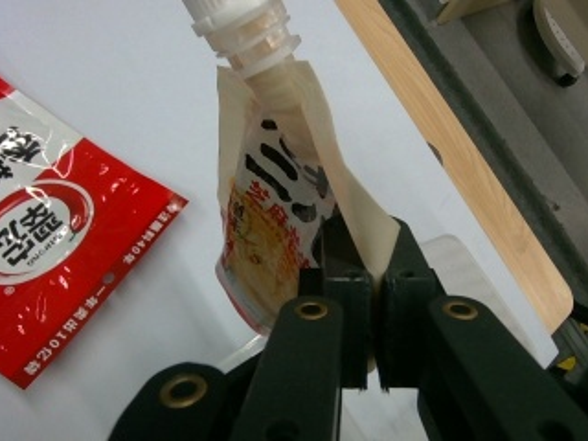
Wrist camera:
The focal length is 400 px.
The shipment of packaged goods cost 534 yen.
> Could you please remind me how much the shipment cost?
It cost 534 yen.
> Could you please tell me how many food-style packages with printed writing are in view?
There are two printed packages in view.
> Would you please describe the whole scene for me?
A dark gripper is holding the edge of an open, printed pouch over a white table with a light wooden edge, and a translucent plastic container is at the pouch's opening. A red and white package lies on the table to the left. Part of a grey floor is visible at the upper right.
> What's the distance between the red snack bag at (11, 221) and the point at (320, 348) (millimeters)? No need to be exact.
308 millimeters.
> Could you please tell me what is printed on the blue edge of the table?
The table's edge is not blue; it is a light wood colour, and I can't see any printing on it.
